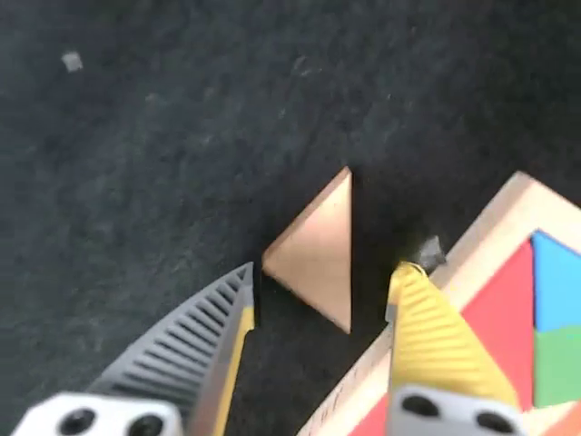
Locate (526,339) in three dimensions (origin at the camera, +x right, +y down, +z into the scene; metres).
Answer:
(0.075, 0.039, 0.126)

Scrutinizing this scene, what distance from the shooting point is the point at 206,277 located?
0.407ft

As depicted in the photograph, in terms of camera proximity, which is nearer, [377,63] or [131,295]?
[377,63]

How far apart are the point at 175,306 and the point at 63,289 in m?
0.034

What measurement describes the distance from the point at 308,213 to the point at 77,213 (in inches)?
2.52

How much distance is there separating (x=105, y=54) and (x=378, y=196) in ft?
0.256

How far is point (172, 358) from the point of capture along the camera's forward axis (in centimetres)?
8.8

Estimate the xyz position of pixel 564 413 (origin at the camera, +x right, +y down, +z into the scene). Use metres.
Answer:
(0.100, 0.071, 0.145)

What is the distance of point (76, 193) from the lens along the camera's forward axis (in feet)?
0.370

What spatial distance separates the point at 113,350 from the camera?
0.438 feet

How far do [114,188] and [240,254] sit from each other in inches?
1.54

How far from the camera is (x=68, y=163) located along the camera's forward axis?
4.30 inches

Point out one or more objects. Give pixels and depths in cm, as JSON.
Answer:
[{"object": "bench", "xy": [137, 136], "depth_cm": 10.7}, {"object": "tray", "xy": [495, 219], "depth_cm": 11.4}, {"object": "tan triangle", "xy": [317, 255], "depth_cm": 12.0}]

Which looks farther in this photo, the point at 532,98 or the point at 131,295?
the point at 131,295

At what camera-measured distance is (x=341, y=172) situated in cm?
11.2

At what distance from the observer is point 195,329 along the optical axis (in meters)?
0.097

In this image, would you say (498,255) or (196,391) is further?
(498,255)

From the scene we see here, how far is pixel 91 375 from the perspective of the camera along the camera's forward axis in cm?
13.8
